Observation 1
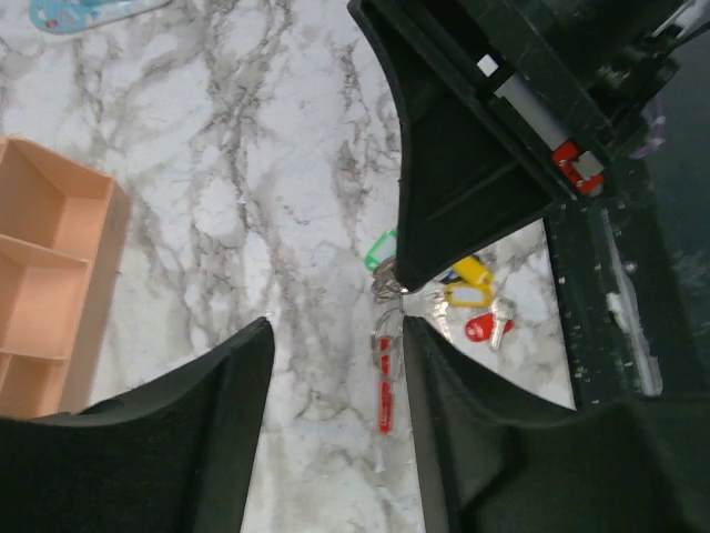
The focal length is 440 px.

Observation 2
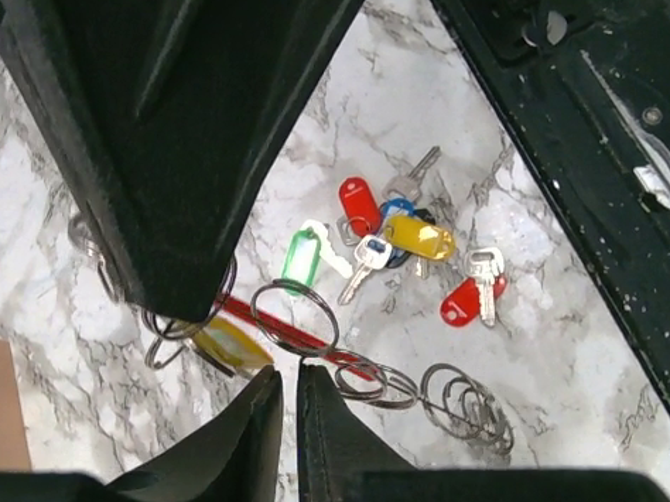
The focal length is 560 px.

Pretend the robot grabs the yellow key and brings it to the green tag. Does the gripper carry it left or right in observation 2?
left

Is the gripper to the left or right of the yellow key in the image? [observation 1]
left

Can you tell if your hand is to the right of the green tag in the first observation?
No.

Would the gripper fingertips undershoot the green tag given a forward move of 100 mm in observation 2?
Yes.

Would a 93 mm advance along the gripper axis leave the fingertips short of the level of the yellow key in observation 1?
Yes.

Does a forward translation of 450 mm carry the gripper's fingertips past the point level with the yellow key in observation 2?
Yes.

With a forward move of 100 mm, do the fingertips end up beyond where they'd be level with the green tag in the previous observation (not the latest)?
No.

